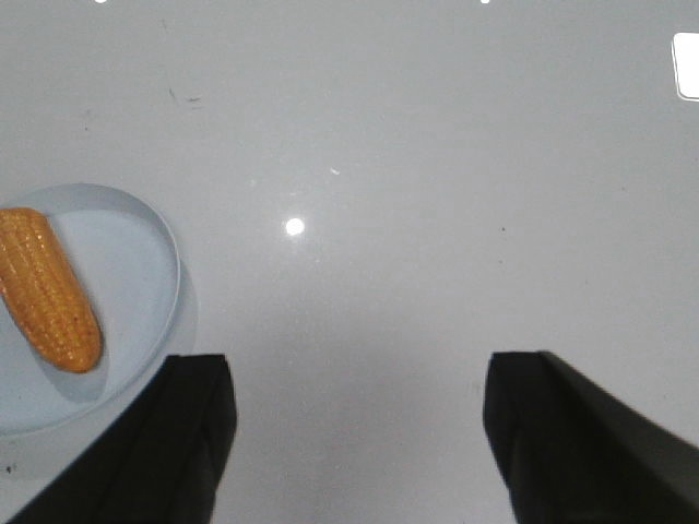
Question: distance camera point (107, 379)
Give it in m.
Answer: 0.347

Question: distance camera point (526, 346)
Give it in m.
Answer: 0.344

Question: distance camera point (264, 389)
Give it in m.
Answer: 0.340

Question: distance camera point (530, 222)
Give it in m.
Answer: 0.385

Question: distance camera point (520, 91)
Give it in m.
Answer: 0.443

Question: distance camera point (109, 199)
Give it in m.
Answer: 0.407

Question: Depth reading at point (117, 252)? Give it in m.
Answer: 0.391

